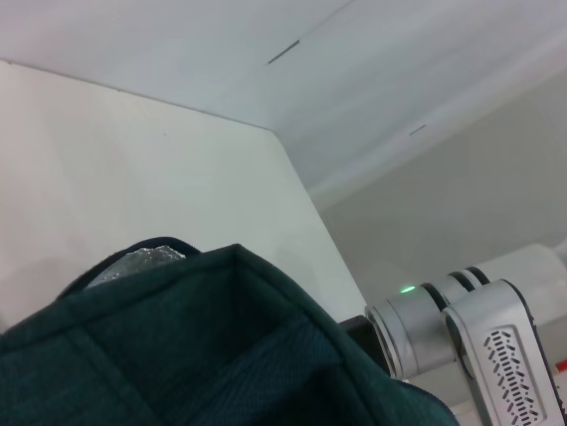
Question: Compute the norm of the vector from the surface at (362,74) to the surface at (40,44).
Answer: Approximately 489 millimeters.

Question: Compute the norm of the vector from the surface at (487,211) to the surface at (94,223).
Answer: Approximately 1259 millimeters.

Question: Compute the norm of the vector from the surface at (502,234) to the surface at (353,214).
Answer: Approximately 378 millimeters.

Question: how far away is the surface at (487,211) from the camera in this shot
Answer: Approximately 1544 millimeters.

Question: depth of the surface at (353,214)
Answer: About 1650 millimeters from the camera.

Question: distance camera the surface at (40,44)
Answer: Roughly 478 millimeters from the viewpoint.

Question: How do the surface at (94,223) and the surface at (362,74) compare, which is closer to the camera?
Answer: The surface at (94,223) is nearer.

